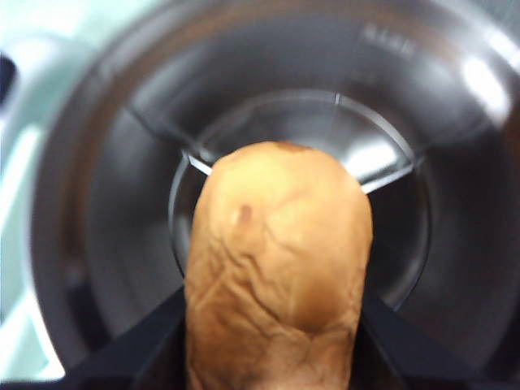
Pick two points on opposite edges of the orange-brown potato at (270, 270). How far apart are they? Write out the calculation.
Physical span ≈ 4.1 cm
Edge pixels: (189, 259), (363, 283)
Span in the image = √((363 − 189)² + (283 − 259)²) = 176 px
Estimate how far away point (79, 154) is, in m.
0.146
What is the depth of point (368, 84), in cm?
18.6
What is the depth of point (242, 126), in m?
0.192
